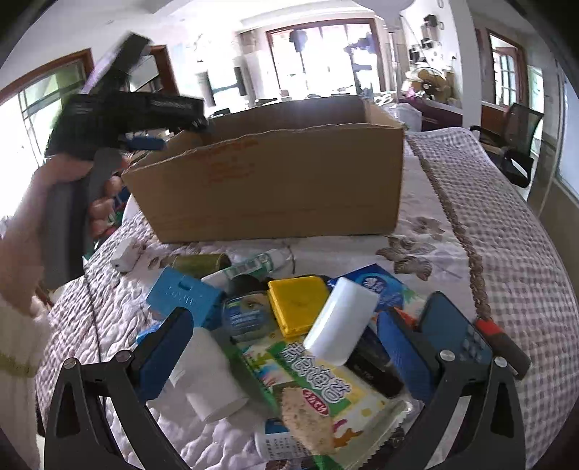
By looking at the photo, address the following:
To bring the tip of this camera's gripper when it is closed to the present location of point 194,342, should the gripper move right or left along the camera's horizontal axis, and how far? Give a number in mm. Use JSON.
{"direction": "left", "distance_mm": 60}

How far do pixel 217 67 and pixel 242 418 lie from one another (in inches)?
167.31

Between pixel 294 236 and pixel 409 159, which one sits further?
pixel 409 159

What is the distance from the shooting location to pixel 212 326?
0.520ft

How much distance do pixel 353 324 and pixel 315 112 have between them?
1.133 ft

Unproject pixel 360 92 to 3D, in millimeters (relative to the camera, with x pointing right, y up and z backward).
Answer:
(253, 497, -571)

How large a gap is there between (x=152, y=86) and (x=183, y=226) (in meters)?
4.29

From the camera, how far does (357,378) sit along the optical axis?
10.6cm

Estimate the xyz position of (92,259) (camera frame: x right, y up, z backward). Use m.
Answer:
(-0.397, -0.030, -0.337)

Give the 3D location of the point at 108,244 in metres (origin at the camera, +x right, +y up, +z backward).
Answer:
(-0.362, 0.001, -0.357)

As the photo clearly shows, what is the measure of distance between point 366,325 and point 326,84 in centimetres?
485.9

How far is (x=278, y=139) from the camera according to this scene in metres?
0.18

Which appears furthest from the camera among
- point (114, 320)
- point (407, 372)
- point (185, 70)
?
point (185, 70)

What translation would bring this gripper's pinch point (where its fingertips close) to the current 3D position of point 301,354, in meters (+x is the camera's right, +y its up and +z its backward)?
(0.011, -0.031, 0.005)

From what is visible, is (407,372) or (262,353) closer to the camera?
(407,372)

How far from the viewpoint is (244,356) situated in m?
0.13

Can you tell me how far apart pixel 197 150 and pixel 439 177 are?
366 mm

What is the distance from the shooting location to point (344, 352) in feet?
0.38

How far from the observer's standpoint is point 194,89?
251.2 cm

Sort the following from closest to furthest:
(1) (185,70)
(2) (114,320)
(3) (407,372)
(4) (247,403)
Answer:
(3) (407,372) < (4) (247,403) < (2) (114,320) < (1) (185,70)

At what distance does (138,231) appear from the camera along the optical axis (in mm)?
354

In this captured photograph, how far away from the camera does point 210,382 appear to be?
0.11 m

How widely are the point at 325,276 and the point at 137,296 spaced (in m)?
0.23

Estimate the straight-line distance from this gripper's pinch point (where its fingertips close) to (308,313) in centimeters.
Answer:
2.9

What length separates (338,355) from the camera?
11.4cm

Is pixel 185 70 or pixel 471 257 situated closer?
pixel 471 257

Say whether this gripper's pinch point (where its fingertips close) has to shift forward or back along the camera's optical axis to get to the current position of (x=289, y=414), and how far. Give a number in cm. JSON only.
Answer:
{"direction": "back", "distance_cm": 3.6}
